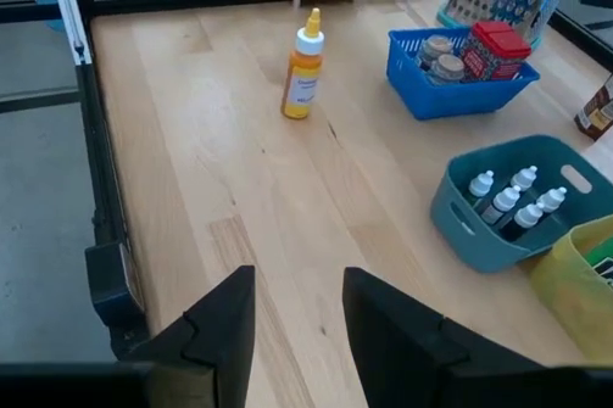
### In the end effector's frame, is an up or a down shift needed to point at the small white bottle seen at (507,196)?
You'd move down.

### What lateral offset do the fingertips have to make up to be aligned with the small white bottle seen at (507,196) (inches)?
It comes to 8 inches right.

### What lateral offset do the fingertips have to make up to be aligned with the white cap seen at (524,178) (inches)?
It comes to 9 inches right.

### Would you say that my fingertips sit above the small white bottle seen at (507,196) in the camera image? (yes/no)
No.

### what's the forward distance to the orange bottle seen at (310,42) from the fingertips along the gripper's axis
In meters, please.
About 0.32 meters.

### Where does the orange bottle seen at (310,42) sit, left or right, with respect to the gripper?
For the orange bottle seen at (310,42), it's right.

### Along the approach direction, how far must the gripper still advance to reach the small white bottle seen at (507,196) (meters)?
Around 0.25 meters to go.

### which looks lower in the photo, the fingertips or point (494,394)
Point (494,394) is lower in the photo.

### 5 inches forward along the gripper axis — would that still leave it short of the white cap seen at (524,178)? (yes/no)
Yes

